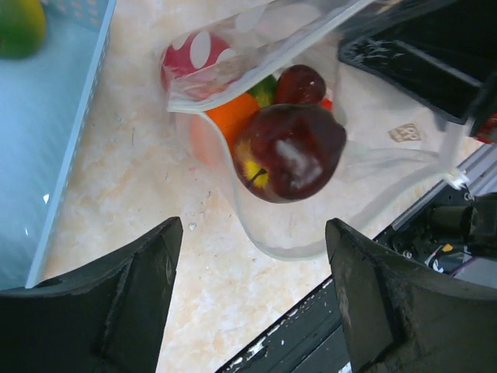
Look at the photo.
Prompt: Suppose the arm on whichever side of the frame is closer handles the green-yellow fruit near x=23, y=23. Is that the right-side arm?
[A] yes
[B] no
Response: B

Prompt: Which direction in the camera image, left or right, would you advise sending the gripper so it ends up nearer the green-yellow fruit near x=23, y=23?
[A] left
[B] right
Response: A

